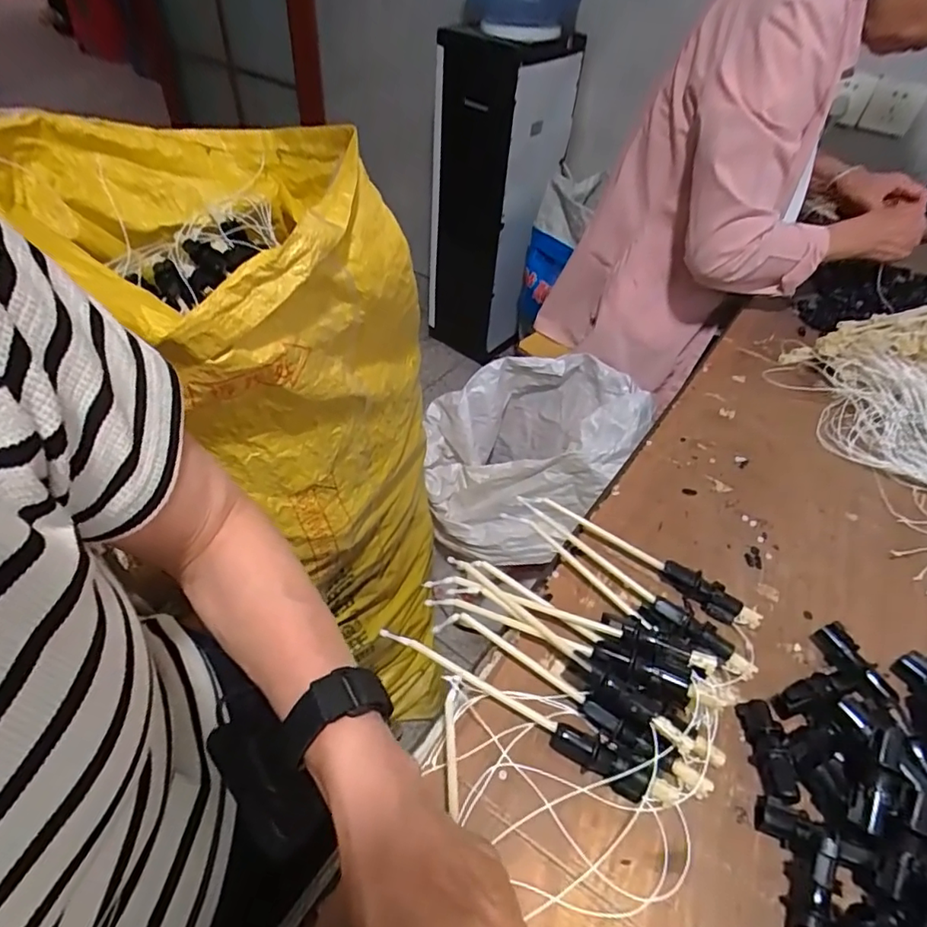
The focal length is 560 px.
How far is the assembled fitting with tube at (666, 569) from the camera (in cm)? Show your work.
Opposite edges: (547, 498), (735, 625)
True span ≈ 19.6 cm
Span in the image = sqrt((735 - 547)^2 + (625 - 498)^2) = 227 px
Distance = focal length * true span / span in the image = 560 * 19.6 / 227 = 48.4 cm
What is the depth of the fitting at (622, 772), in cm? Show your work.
Opposite edges: (383, 631), (672, 804)
True span ≈ 23.7 cm
Span in the image = sqrt((672 - 383)^2 + (804 - 631)^2) = 337 px
Distance = focal length * true span / span in the image = 560 * 23.7 / 337 = 39.4 cm
